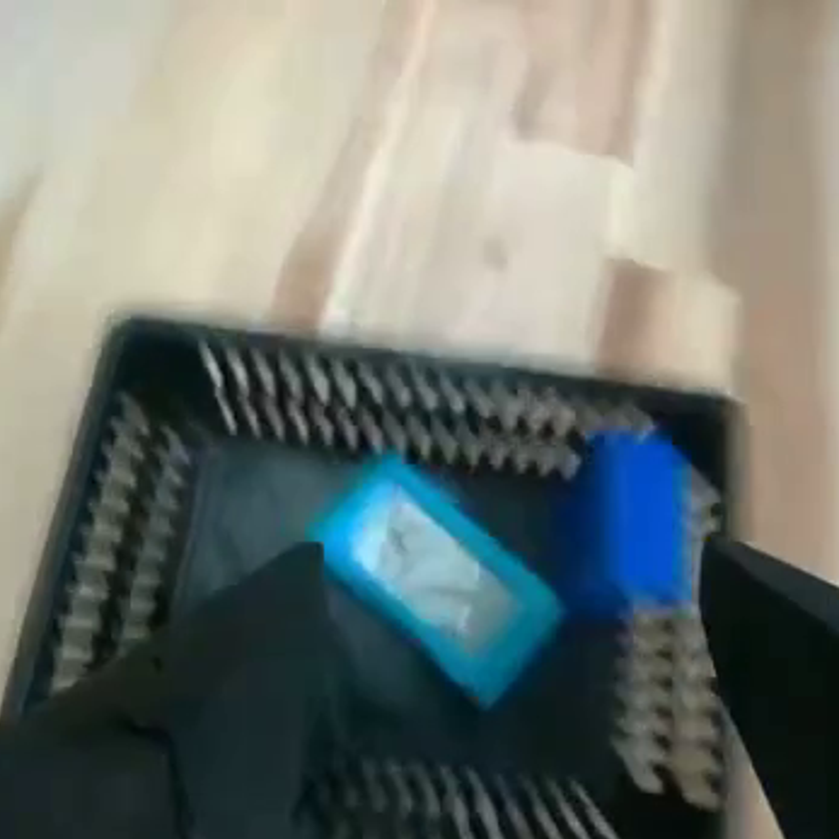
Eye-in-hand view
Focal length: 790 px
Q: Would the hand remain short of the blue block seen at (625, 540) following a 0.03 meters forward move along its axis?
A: Yes
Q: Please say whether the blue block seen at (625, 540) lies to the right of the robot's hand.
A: Yes
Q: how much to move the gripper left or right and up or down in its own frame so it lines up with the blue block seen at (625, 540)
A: 0.024 meters right / 0.022 meters down
